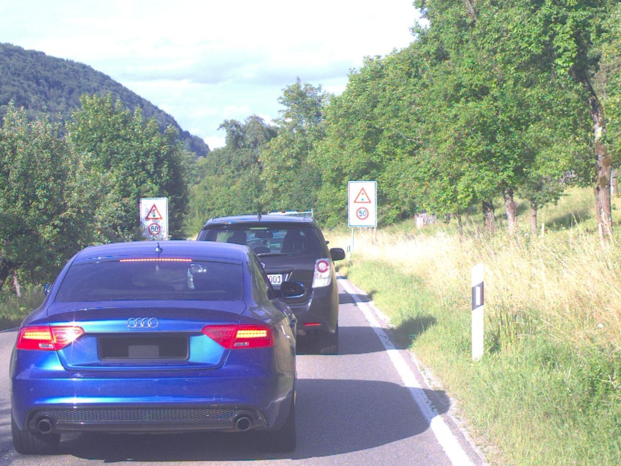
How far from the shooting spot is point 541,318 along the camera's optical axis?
17.6m

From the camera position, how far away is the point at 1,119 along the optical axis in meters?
49.1

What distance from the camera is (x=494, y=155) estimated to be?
1739 inches

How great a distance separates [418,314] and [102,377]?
48.3 feet

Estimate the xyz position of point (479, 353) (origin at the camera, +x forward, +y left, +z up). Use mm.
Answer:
(17393, -1843, -1307)

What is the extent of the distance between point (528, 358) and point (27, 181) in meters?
33.9

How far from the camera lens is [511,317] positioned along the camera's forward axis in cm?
1728

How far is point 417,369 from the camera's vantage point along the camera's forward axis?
16546 millimetres

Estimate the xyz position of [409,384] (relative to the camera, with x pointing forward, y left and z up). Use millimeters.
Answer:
(15017, -931, -1418)

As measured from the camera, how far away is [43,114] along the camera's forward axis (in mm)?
48551

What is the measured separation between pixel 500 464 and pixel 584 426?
2.95ft

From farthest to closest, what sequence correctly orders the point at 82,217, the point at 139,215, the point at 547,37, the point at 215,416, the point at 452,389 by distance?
the point at 139,215
the point at 82,217
the point at 547,37
the point at 452,389
the point at 215,416

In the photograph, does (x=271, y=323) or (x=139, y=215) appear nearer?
(x=271, y=323)

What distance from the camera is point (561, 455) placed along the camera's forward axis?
9.81 m

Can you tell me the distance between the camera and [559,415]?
36.7ft

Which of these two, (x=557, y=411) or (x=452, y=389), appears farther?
(x=452, y=389)

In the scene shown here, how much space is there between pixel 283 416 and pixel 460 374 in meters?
6.08

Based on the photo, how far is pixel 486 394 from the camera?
13514mm

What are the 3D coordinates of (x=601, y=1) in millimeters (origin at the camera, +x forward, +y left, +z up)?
(30021, -5482, 4326)

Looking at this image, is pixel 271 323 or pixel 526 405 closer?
pixel 271 323

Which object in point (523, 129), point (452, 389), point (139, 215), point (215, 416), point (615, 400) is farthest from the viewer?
point (139, 215)

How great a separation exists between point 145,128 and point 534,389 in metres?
67.6

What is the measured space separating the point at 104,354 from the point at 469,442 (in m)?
2.97
